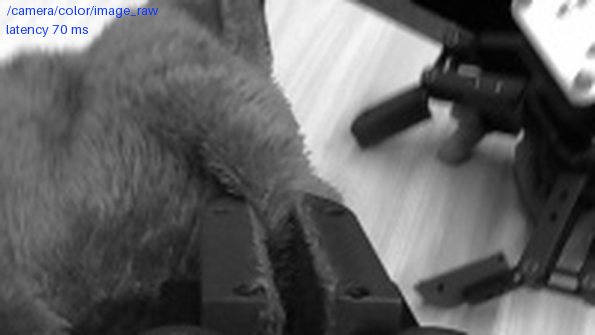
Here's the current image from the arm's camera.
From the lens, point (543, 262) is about 27 centimetres away.
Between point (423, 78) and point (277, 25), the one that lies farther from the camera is point (277, 25).
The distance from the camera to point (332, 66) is 39 centimetres.
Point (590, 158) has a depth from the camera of 28 centimetres.
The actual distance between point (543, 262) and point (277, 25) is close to 21 centimetres.
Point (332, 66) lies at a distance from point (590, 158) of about 16 centimetres.
